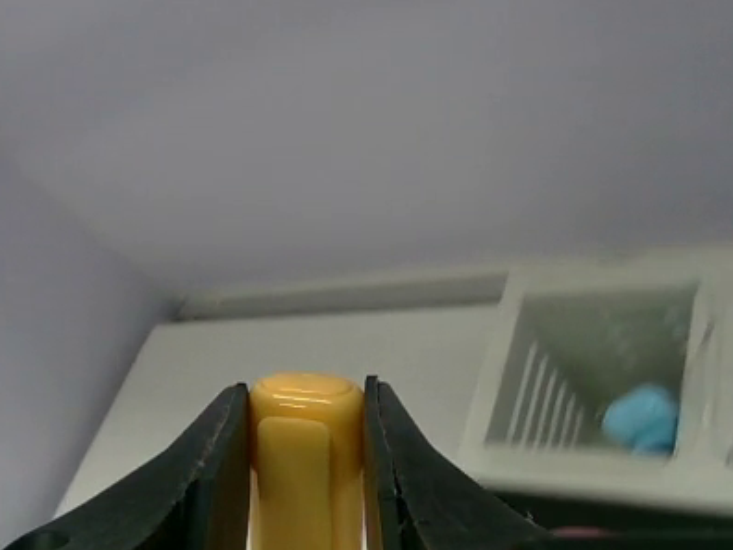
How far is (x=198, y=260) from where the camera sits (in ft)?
2.306

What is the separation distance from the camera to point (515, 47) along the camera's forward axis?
39.9cm

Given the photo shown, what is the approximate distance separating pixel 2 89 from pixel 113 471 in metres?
0.339

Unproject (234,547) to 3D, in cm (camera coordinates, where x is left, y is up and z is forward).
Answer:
(2.1, -4.2, 11.1)

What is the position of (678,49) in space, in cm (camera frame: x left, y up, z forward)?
(-15.4, 11.1, 37.1)

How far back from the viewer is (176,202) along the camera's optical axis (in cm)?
63.1

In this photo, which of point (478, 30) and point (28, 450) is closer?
point (478, 30)

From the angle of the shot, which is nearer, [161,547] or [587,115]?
[161,547]

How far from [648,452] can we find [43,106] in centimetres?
51.8

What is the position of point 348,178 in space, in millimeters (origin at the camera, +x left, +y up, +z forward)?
(13, 69, 532)

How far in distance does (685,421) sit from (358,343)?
0.343m

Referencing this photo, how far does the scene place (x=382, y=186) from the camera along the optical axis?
1.727 ft

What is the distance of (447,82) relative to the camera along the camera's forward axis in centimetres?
43.3

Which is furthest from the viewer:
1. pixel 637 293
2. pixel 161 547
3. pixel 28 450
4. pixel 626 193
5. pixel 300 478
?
pixel 28 450

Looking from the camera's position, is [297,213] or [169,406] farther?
[169,406]

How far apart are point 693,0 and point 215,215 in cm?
40.3

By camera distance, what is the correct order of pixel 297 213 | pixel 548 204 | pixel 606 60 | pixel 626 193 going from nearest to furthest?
pixel 606 60, pixel 626 193, pixel 548 204, pixel 297 213

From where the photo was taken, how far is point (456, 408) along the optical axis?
19.10 inches

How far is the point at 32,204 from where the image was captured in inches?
27.03

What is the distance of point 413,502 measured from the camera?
86mm

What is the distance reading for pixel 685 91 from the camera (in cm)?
38.9

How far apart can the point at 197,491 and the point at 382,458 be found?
27mm

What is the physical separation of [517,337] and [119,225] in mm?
484
